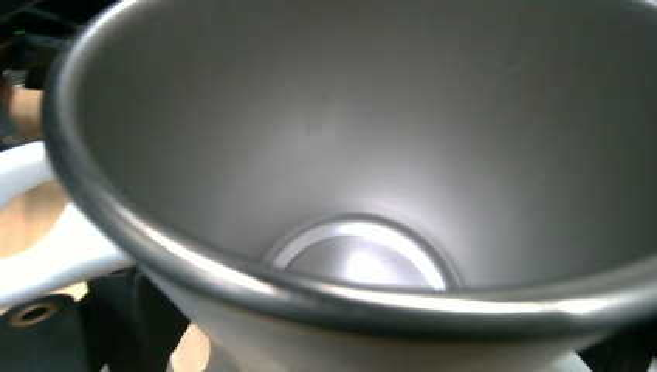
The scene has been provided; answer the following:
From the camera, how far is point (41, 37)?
0.22 meters

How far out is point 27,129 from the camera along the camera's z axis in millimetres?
191

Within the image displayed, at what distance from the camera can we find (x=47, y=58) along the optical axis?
8.68 inches

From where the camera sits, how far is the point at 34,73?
0.22 metres

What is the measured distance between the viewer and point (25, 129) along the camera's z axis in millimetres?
190

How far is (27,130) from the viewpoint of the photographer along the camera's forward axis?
0.19 m
